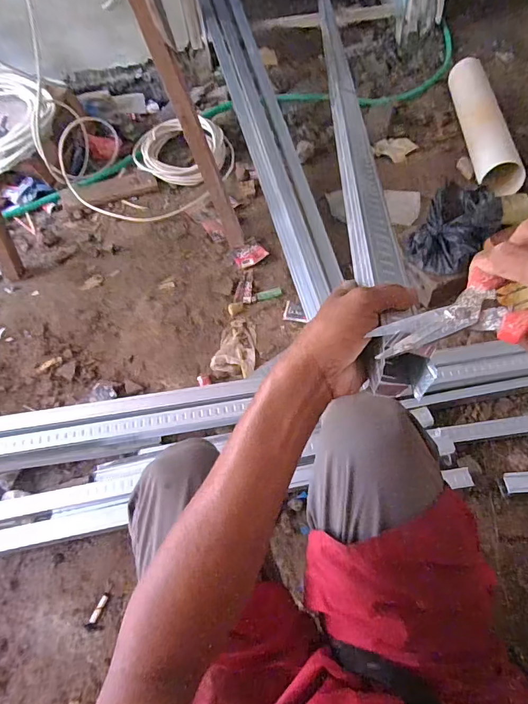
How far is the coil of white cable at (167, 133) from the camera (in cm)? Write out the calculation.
Edges: (132, 152), (228, 151)
Real size ≈ 32.2 cm
Size in pixels = sqrt((228 - 132)^2 + (152 - 151)^2) = 96 px
Focal length ≈ 410 px
Distance = focal length * real size / size in pixels = 410 * 32.2 / 96 = 137.5 cm
